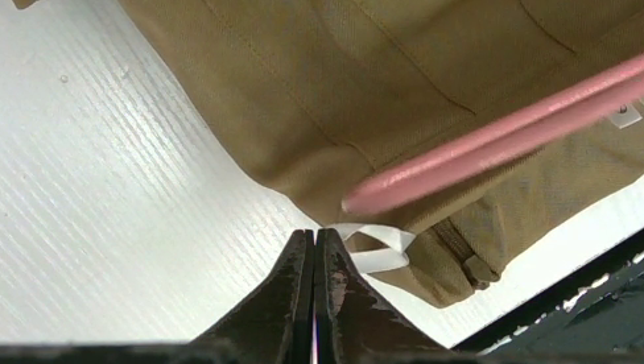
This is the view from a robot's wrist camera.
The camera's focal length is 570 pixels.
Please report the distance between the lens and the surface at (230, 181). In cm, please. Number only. 22.2
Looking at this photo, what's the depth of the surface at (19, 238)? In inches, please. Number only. 8.7
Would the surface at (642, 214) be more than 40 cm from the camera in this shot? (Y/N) N.
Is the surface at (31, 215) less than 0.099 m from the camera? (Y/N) N.
